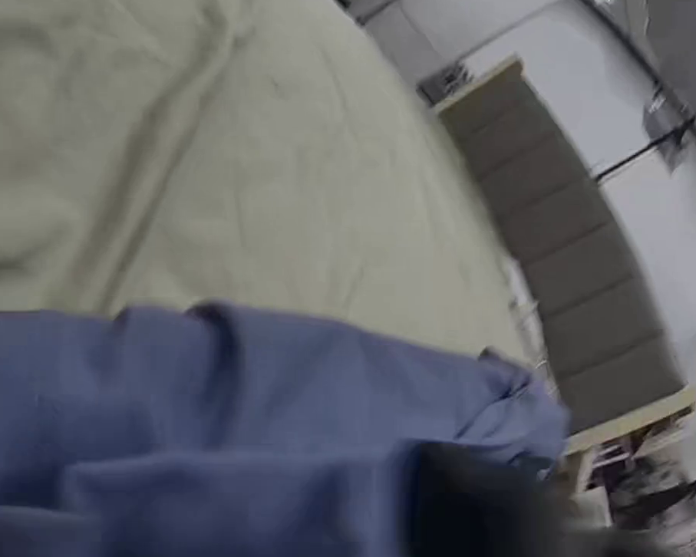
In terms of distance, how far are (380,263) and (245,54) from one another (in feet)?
0.705

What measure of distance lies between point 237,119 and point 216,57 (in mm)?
59

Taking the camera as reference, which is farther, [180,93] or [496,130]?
[496,130]

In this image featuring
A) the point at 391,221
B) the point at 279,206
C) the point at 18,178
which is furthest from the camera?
the point at 391,221

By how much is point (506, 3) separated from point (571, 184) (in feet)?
7.418

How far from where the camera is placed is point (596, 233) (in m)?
1.098

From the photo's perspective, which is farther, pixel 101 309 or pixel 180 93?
pixel 180 93

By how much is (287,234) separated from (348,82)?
0.427 metres

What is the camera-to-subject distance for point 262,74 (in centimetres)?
33.7

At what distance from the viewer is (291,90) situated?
1.250ft

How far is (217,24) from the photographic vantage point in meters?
0.302

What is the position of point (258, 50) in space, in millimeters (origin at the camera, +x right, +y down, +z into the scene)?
(-73, -208, 355)

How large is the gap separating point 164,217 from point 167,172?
2.7 centimetres

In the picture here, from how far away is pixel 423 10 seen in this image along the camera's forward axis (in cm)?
299.4

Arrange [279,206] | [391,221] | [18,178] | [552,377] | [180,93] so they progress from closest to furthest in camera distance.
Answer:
[18,178], [180,93], [279,206], [391,221], [552,377]

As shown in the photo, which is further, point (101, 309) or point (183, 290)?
point (183, 290)

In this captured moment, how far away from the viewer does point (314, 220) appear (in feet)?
1.012

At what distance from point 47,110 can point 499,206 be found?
126.0 cm

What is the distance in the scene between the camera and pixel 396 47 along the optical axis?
10.085 ft

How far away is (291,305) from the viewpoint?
0.241 meters

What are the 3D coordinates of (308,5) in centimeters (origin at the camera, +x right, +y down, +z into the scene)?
(-4.5, -47.4, 66.6)

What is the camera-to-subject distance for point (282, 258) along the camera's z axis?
9.85 inches

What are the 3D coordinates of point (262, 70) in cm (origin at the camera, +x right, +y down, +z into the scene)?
(-6.6, -17.8, 34.0)
